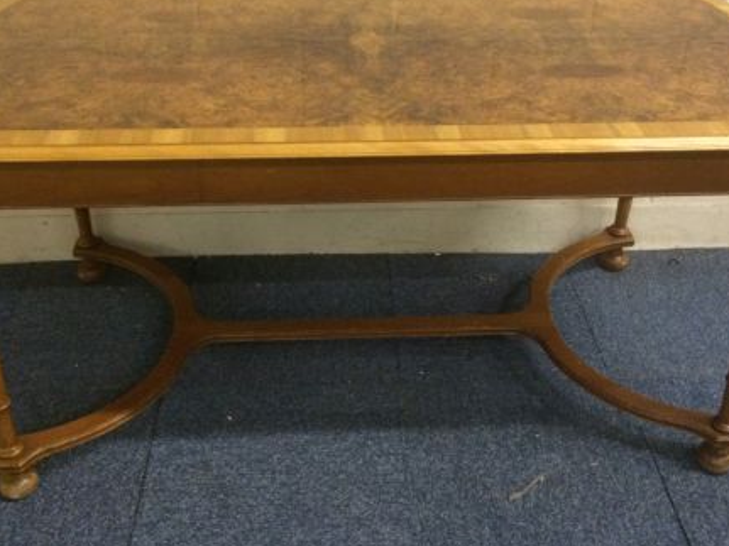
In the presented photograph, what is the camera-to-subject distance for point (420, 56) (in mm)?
1376

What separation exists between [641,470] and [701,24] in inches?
30.8

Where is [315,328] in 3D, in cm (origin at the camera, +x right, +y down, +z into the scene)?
(-10, 11, 175)

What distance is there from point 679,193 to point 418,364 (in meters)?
0.70

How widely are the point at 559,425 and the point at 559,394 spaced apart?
0.27ft

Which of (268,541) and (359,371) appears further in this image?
(359,371)

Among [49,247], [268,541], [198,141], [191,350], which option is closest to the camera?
[198,141]

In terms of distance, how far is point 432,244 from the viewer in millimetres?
2116

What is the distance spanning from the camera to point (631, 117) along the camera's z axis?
4.01ft

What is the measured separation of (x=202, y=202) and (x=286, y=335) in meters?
0.58

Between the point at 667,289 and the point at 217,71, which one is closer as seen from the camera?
the point at 217,71

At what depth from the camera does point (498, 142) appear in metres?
1.18

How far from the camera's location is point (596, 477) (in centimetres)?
156

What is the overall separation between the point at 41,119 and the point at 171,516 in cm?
68

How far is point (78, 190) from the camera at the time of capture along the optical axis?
1202mm

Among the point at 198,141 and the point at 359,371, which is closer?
the point at 198,141

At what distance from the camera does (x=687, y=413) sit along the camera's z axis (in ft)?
5.21

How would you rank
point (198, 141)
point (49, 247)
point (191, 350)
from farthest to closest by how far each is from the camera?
1. point (49, 247)
2. point (191, 350)
3. point (198, 141)

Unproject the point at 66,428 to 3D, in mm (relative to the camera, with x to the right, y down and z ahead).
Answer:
(-516, 269, 1563)

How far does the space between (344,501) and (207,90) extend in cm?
71

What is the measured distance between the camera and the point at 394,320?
1.78m

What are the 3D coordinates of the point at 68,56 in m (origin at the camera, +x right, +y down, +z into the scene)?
(-0.46, -0.33, 1.37)

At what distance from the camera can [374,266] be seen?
209 cm
